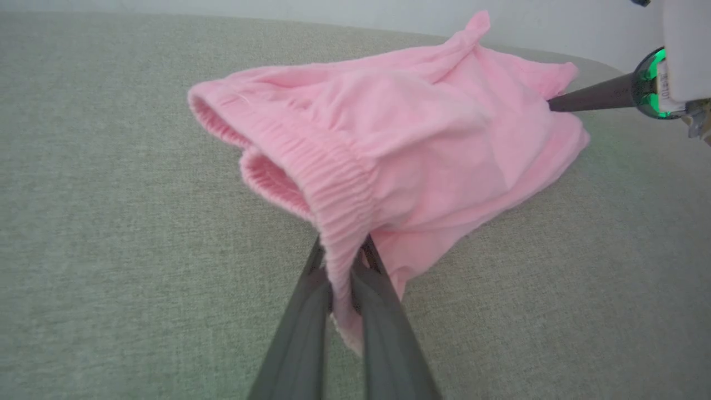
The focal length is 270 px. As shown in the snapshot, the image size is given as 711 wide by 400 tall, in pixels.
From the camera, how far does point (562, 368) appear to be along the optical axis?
5.19 inches

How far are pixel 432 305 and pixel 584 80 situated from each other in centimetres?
37.1

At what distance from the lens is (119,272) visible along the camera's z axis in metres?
0.112

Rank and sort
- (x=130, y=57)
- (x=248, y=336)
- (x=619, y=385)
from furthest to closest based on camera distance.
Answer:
(x=130, y=57) → (x=619, y=385) → (x=248, y=336)

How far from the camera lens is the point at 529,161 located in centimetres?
18.1

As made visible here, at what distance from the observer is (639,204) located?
0.204 m

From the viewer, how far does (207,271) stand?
0.119 meters

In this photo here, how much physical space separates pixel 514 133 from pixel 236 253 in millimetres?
195

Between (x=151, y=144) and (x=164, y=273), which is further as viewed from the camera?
(x=151, y=144)

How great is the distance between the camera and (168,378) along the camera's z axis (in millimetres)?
100

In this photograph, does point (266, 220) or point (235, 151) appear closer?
point (266, 220)

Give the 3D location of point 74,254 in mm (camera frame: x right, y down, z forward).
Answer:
(-119, 27, 113)

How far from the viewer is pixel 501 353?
0.129 metres

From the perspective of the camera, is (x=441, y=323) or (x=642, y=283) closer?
(x=441, y=323)

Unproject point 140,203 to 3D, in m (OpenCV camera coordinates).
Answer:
(-0.102, 0.005, 0.130)

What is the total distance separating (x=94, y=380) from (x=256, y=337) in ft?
0.192

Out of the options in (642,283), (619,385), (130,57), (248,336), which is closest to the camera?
(248,336)

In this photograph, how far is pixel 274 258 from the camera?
128 mm

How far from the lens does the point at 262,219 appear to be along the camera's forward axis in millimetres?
137

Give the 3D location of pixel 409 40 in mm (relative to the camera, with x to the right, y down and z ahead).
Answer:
(60, -163, 291)

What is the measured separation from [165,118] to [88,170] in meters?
0.050

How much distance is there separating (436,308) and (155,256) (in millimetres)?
131

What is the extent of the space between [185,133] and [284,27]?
0.536ft
